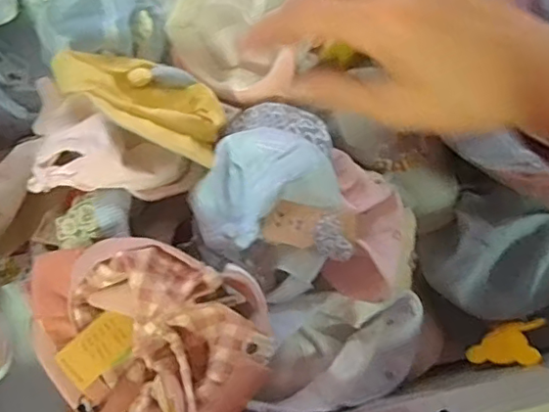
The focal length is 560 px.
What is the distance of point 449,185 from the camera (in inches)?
25.33

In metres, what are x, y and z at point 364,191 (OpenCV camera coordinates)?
(0.089, -0.015, 0.564)

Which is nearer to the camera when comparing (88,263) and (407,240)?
(88,263)

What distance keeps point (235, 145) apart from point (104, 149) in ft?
0.43

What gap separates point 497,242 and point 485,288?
0.05m

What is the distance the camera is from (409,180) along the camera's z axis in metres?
0.62

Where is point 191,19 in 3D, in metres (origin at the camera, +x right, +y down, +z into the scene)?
(-0.094, -0.211, 0.634)

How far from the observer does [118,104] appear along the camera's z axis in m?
0.51

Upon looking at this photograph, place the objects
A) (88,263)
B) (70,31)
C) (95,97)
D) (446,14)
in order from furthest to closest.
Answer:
(70,31) > (95,97) > (88,263) > (446,14)

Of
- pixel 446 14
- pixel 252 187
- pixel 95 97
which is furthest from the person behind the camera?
pixel 252 187

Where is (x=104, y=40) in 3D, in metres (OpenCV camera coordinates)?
(-0.181, -0.176, 0.594)

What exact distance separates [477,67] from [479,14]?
22 mm

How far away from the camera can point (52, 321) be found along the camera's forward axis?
0.47m

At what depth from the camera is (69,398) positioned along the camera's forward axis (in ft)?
1.52

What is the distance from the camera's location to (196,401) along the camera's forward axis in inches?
17.36

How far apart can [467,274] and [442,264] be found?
26mm

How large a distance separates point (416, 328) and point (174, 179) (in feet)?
0.92

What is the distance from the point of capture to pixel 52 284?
468 millimetres

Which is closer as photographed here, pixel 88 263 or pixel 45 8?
pixel 88 263

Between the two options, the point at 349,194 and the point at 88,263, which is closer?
the point at 88,263

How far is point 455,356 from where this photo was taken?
2.057 ft

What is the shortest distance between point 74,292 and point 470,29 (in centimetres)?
34.8

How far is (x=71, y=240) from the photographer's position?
0.56 meters
